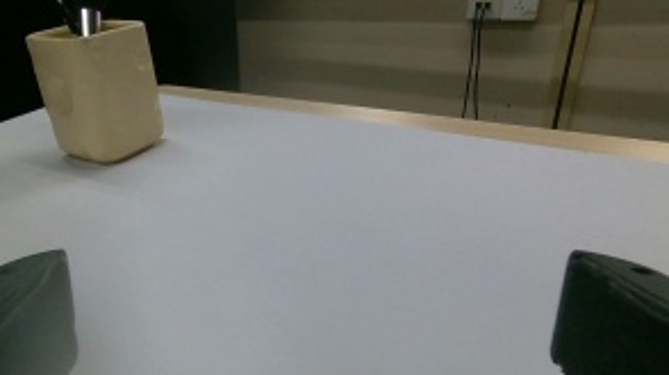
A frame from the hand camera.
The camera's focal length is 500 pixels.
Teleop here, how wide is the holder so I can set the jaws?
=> Roughly 94 millimetres.
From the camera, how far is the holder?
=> Roughly 399 millimetres.
